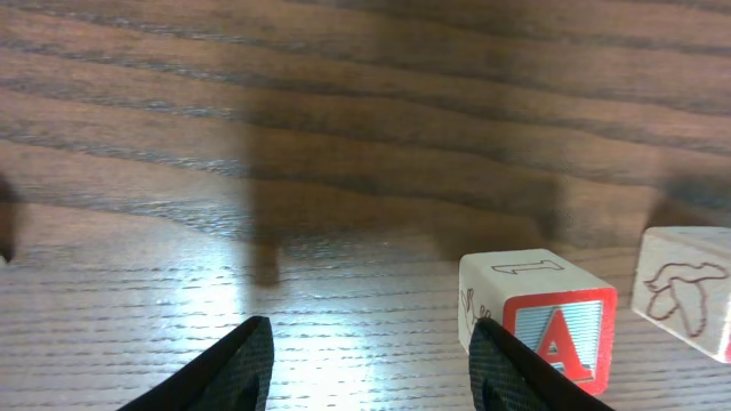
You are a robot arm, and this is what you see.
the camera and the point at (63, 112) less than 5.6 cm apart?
no

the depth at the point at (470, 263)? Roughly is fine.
11 cm

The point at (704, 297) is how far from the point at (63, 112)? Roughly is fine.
18 cm

